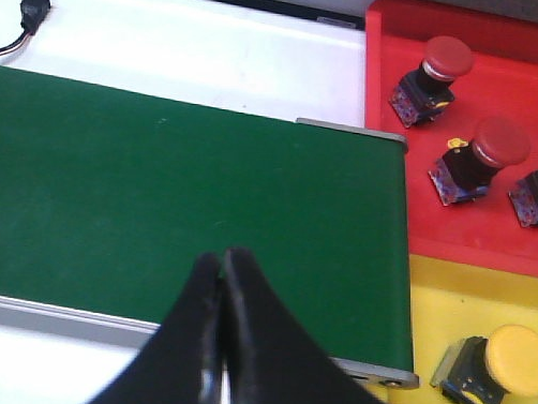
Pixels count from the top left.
Is the red button near [449, 56] left or right of the gripper, and by how much (millimeters)?
right 166mm
how should the end effector move to reach the yellow button near [520, 361], relative to itself
Give it in millimeters.
right 156mm, down 134mm, forward 128mm
Depth reading at the red button near [449, 56] (millimeters)?
approx. 393mm
